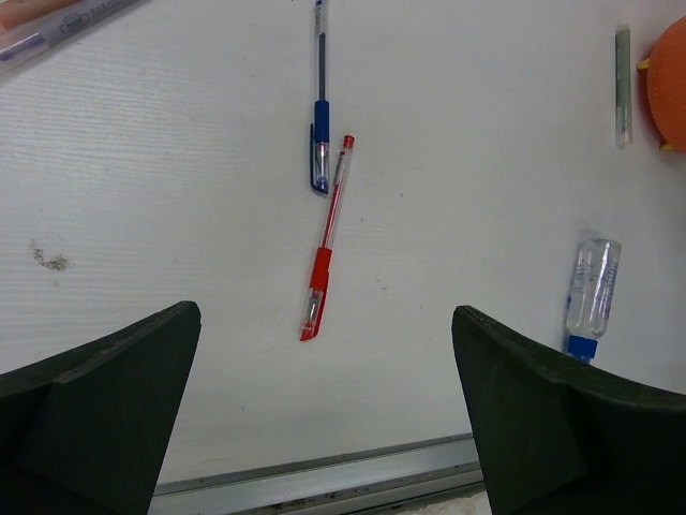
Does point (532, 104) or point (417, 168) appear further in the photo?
point (532, 104)

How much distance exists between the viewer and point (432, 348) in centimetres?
33.0

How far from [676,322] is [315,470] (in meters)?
0.414

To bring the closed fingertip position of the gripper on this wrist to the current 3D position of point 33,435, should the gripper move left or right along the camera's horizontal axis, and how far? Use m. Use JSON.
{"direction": "left", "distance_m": 0.046}

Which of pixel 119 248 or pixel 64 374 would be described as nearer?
pixel 64 374

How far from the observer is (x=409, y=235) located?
0.324 metres

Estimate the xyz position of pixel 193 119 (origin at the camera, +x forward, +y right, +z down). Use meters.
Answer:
(0.266, -0.093, -0.092)

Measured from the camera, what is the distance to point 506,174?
1.179 ft

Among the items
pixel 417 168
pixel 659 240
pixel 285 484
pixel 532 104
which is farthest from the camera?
pixel 659 240

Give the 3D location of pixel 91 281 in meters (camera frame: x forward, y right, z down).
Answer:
(0.245, -0.146, 0.010)

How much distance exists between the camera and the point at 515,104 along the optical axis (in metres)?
0.364

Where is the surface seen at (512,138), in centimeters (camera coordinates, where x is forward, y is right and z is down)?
(36.2, 15.2, -10.9)

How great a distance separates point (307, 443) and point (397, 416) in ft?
0.237

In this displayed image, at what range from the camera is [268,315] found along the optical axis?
0.929ft

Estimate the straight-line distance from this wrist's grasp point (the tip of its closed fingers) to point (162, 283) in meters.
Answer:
0.151

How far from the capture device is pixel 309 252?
0.964ft

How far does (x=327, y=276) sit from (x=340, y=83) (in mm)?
141

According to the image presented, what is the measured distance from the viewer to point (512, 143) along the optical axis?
362 mm

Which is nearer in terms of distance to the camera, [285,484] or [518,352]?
[518,352]

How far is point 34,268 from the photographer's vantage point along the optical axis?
9.23 inches

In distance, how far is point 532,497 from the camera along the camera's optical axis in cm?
8.9

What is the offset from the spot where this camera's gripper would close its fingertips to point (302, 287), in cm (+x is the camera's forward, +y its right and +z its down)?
(14.3, -1.9, -0.1)

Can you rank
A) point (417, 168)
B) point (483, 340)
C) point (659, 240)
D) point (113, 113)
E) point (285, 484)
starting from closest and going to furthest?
point (483, 340) → point (113, 113) → point (285, 484) → point (417, 168) → point (659, 240)

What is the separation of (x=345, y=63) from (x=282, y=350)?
0.691 feet

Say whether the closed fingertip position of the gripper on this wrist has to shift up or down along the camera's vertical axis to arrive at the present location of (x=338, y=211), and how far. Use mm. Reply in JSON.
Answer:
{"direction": "up", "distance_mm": 54}

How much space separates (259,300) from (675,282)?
1.456 ft

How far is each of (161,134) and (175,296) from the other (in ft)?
0.332
